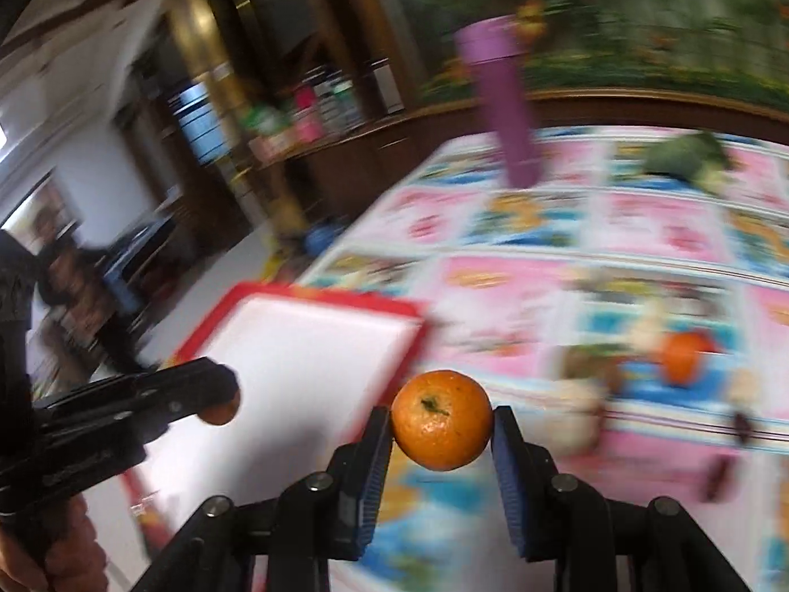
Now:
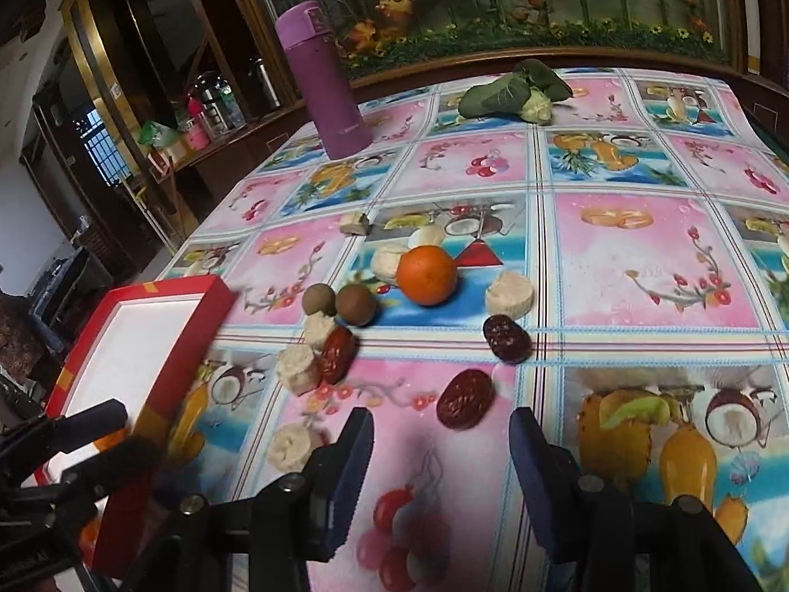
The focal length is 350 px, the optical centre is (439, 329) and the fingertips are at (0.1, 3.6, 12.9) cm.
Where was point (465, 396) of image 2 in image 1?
[719, 475]
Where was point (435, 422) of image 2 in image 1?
[696, 495]
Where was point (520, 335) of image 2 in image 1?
[753, 426]
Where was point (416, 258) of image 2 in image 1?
[684, 342]
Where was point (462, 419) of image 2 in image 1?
[717, 495]
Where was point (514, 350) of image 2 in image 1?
[748, 437]
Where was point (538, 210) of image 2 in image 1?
[741, 300]
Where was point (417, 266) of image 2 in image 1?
[686, 351]
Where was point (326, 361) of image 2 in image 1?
[598, 433]
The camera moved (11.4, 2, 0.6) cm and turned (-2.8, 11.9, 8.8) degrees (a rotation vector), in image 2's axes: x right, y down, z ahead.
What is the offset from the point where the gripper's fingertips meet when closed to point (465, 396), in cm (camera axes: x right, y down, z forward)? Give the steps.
In image 1: (719, 475)
Lens distortion: too large to triangulate
Estimated depth ≈ 14.6 cm
Right of the camera = (x - centre x) × depth / focal length = (465 - 439) × 14.6 / 350 = 1.1 cm
Down from the camera = (y - centre y) × depth / focal length = (396 - 329) × 14.6 / 350 = 2.8 cm
From the fingertips = (right, down, depth) - fingertips = (1.1, 2.8, 14.6) - (0.1, 3.6, 12.9) = (1.0, -0.8, 1.7) cm
Between the fingers? no
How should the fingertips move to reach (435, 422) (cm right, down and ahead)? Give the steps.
In image 1: (696, 495)
Lens distortion: too large to triangulate
Estimated depth ≈ 15.6 cm
Right of the camera = (x - centre x) × depth / focal length = (435 - 439) × 15.6 / 350 = -0.2 cm
Down from the camera = (y - centre y) × depth / focal length = (422 - 329) × 15.6 / 350 = 4.1 cm
From the fingertips = (right, down, depth) - fingertips = (-0.2, 4.1, 15.6) - (0.1, 3.6, 12.9) = (-0.3, 0.5, 2.7) cm
Between the fingers? no
